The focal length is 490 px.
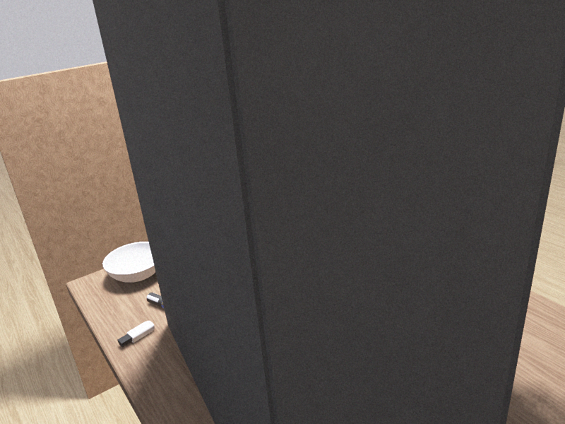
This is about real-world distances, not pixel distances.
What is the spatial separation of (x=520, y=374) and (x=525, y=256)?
327 millimetres

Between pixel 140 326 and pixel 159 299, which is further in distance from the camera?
pixel 159 299

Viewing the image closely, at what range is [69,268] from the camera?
133.4 cm

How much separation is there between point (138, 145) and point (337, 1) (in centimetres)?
38.4

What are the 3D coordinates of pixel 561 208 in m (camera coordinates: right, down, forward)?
(1.319, -0.018, 2.336)

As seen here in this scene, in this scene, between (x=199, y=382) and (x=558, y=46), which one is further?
(x=199, y=382)

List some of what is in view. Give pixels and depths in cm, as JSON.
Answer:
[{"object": "plug", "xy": [136, 333], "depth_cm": 79.2}, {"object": "bowl", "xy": [130, 263], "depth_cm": 99.7}]

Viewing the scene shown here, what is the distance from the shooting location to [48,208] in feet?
4.10

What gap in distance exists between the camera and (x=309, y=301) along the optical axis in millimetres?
332

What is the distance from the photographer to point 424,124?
319 millimetres

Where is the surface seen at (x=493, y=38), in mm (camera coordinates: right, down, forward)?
(135, -111, 318)

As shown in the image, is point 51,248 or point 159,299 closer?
point 159,299

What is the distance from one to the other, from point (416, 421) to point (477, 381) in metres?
0.07

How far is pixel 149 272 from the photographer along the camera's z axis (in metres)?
0.93

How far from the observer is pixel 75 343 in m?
1.42

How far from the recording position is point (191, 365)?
27.24 inches

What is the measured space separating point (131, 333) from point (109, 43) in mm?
450

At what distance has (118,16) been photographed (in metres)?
0.48
